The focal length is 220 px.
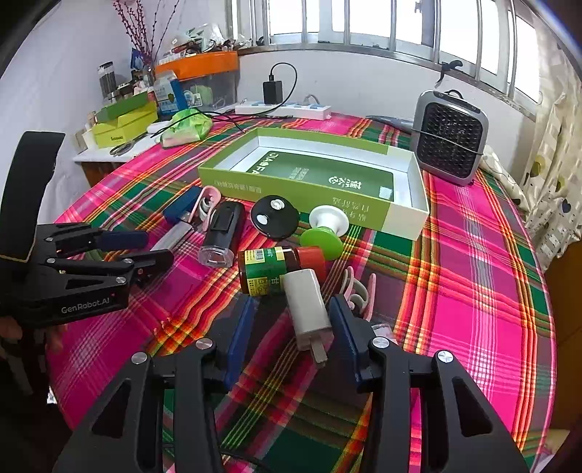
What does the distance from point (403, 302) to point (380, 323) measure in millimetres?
27

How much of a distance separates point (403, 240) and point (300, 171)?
155mm

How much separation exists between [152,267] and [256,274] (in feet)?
0.279

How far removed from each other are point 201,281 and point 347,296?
0.362 feet

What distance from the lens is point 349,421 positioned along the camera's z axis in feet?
0.309

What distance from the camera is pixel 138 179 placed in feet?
0.980

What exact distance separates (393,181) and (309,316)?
231mm

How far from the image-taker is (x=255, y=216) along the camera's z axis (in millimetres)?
185

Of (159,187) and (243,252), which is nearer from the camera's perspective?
(243,252)

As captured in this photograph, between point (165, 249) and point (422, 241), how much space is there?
231mm

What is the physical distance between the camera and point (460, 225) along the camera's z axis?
207 mm

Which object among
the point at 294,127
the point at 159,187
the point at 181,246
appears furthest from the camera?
the point at 294,127

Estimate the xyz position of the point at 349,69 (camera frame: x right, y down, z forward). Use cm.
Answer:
(18.4, -53.2, 51.1)

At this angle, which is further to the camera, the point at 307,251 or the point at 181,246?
the point at 181,246

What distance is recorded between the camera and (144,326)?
0.442 feet

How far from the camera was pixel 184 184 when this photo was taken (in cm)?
27.0

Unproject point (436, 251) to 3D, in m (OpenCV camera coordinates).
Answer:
(0.139, 0.007, 0.179)

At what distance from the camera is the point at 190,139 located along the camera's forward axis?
1.242 ft

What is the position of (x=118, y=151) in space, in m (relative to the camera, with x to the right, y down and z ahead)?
(-0.455, -0.246, 0.426)

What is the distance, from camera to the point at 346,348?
80mm

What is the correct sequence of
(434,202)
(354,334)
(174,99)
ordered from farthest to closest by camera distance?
(174,99), (434,202), (354,334)

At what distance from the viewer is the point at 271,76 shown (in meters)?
0.466

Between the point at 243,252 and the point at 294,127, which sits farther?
the point at 294,127
